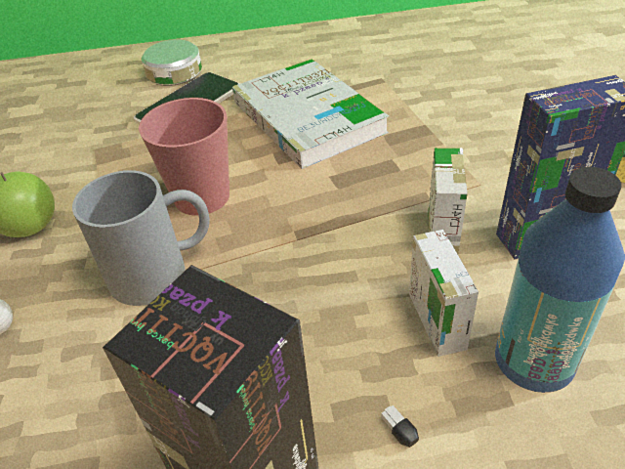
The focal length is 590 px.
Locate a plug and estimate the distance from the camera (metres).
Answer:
[400, 427], 0.449 metres

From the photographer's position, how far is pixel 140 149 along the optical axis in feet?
2.486

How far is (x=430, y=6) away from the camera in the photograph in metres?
1.092

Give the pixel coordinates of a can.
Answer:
(172,63)

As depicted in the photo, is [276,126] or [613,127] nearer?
[613,127]

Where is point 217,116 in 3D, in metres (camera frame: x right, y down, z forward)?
(-0.102, -0.127, 0.637)

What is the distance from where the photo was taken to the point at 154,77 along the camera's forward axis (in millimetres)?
865

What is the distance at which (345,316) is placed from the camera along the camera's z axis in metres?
0.545

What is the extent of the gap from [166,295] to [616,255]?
286mm

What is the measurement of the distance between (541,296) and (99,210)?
1.298ft

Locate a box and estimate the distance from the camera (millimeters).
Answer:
(560,149), 494 millimeters

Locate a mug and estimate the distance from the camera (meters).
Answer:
(137, 241), 0.516 meters

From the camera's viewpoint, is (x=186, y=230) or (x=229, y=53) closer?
(x=186, y=230)

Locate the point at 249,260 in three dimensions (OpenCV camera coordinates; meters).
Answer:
(-0.064, 0.026, 0.604)

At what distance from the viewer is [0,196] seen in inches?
23.89

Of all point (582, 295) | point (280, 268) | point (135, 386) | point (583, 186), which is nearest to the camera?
point (135, 386)

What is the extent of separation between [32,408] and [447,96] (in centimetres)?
61.8

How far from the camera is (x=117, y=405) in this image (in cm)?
49.3

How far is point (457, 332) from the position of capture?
1.600 feet

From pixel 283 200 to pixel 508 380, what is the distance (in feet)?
1.009

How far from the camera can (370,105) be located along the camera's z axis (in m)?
0.751
